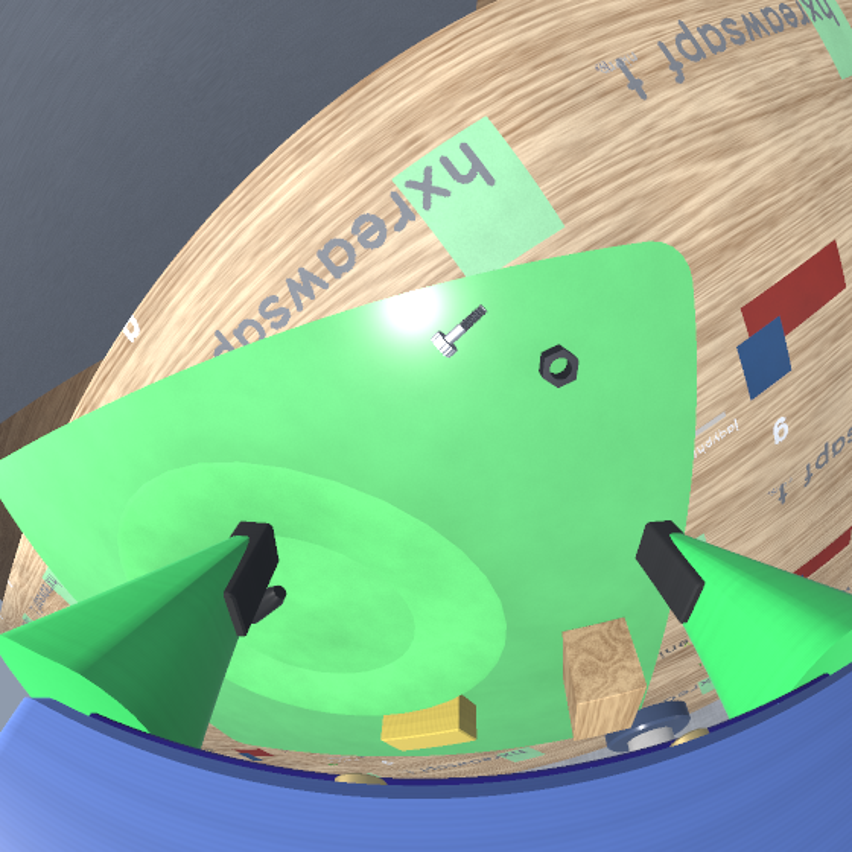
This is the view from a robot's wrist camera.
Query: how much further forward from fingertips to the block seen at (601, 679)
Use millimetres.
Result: 51 millimetres in the pointing direction.
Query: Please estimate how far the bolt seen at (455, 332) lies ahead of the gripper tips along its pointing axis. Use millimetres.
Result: 62 millimetres along the approach axis.
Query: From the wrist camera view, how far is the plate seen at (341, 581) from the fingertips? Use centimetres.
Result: Something like 13.2 centimetres.
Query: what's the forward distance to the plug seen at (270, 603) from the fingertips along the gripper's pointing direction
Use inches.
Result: Around 3.1 inches to go.
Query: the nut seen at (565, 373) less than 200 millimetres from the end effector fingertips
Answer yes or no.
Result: Yes
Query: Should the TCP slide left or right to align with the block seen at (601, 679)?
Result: I'd say right.
